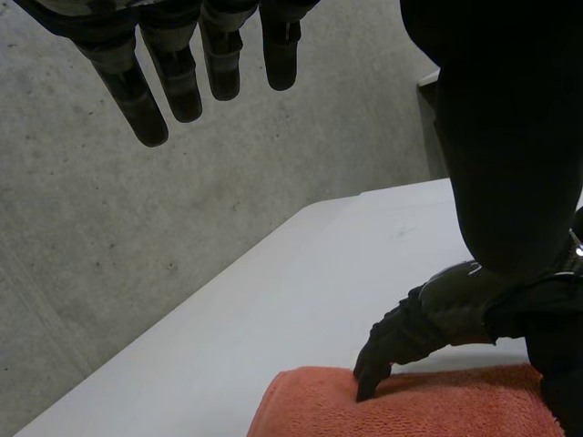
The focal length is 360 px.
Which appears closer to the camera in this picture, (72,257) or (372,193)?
(72,257)

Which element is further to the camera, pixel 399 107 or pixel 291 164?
pixel 399 107

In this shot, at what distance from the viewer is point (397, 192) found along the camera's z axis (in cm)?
78.4

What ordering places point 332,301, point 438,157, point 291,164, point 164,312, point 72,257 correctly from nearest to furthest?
1. point 332,301
2. point 72,257
3. point 164,312
4. point 291,164
5. point 438,157

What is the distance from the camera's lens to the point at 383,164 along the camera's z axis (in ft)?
4.446

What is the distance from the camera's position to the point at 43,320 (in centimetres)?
55.2

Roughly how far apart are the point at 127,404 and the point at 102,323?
7.87 inches

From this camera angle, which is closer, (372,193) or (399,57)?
(372,193)

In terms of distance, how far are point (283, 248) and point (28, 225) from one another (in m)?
0.446

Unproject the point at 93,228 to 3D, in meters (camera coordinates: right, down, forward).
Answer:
(-0.343, 0.011, 0.613)

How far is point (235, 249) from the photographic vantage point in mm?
827

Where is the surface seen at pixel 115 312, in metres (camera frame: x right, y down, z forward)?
(-0.312, 0.161, 0.627)

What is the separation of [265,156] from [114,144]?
1.222 ft

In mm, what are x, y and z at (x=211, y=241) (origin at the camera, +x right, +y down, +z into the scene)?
(-176, 44, 782)

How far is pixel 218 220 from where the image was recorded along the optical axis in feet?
2.619

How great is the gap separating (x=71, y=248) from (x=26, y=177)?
127 millimetres

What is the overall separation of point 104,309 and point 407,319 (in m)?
0.554

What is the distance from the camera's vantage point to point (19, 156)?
54.7 centimetres

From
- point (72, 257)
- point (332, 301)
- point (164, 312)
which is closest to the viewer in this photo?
point (332, 301)

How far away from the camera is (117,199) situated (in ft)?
2.123

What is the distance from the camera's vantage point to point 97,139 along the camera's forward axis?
63.0 cm

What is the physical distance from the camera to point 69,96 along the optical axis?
0.604m

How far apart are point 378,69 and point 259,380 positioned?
1.307 metres
